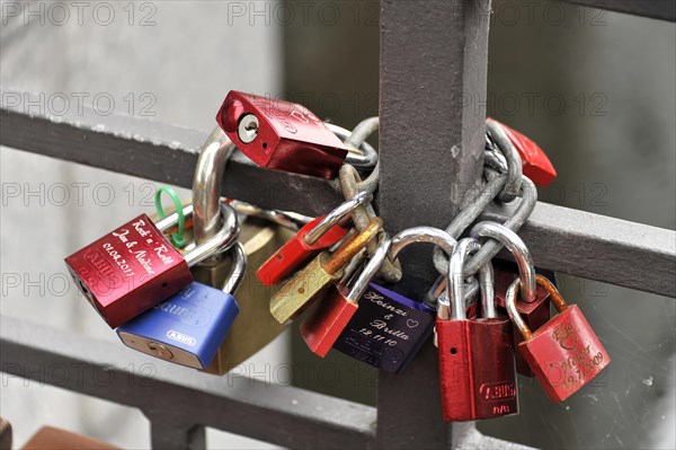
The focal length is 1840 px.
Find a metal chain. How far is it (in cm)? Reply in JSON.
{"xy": [494, 188], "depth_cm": 66.6}
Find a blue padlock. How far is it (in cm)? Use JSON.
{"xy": [188, 320], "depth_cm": 70.3}
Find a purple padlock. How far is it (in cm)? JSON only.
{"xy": [387, 329], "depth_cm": 68.1}
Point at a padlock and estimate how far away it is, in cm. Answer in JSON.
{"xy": [221, 266], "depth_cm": 74.2}
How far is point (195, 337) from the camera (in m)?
0.699
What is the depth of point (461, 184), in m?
0.662
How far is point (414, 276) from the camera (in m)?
0.692
